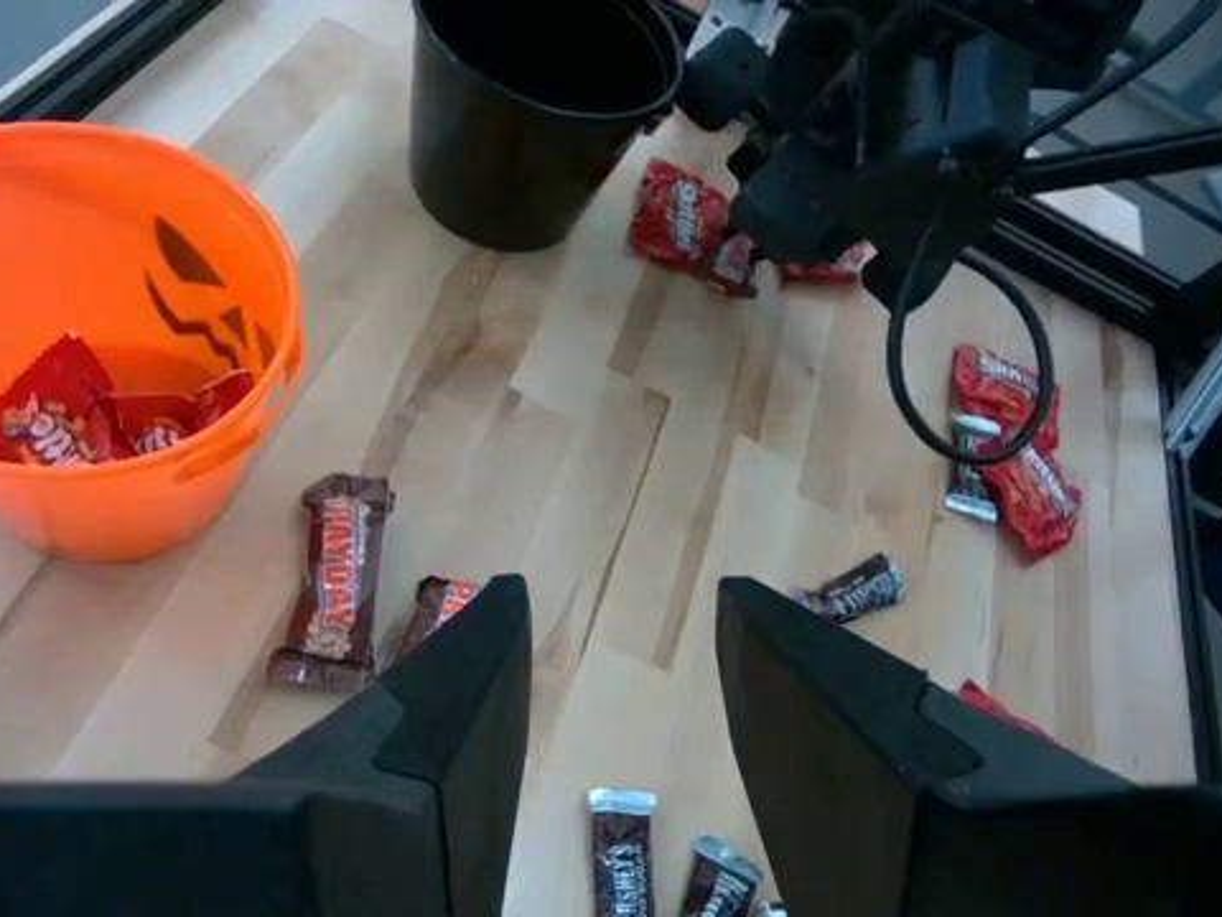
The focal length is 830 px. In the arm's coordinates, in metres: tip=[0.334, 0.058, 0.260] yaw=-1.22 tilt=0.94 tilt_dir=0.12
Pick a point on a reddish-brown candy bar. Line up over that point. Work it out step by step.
Reddish-brown candy bar: at (44, 424)
Spot straight below the gripper: (379, 851)
Gap right in the image ≈ -0.160 m
Gap up in the image ≈ 0.154 m
Image right, in the arm's axes = (cos(yaw), sin(yaw)) = (cos(-1.22), sin(-1.22)) = (0.344, -0.939)
Image up, in the arm's axes = (-sin(yaw), cos(yaw)) = (0.939, 0.344)
Move = gap right × image right + gap up × image up = -0.160 × (0.344, -0.939) + 0.154 × (0.939, 0.344) = (0.090, 0.203) m
New position = tip + move = (0.334, 0.058) + (0.090, 0.203) = (0.424, 0.261) m
Length of the move = √(0.090² + 0.203²) = 0.222 m
Already lined up (within 0.02 m)? 0.222 ≥ 0.02, so no
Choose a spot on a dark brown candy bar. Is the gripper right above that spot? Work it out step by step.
Dark brown candy bar: at (327, 653)
Spot straight below the gripper: (379, 851)
Gap right in the image ≈ -0.031 m
Gap up in the image ≈ 0.071 m
Image right, in the arm's axes = (cos(yaw), sin(yaw)) = (cos(-1.22), sin(-1.22)) = (0.344, -0.939)
Image up, in the arm's axes = (-sin(yaw), cos(yaw)) = (0.939, 0.344)
Move = gap right × image right + gap up × image up = -0.031 × (0.344, -0.939) + 0.071 × (0.939, 0.344) = (0.056, 0.054) m
New position = tip + move = (0.334, 0.058) + (0.056, 0.054) = (0.390, 0.112) m
Length of the move = √(0.056² + 0.054²) = 0.078 m
Lined up (within 0.02 m)? 0.078 ≥ 0.02, so no
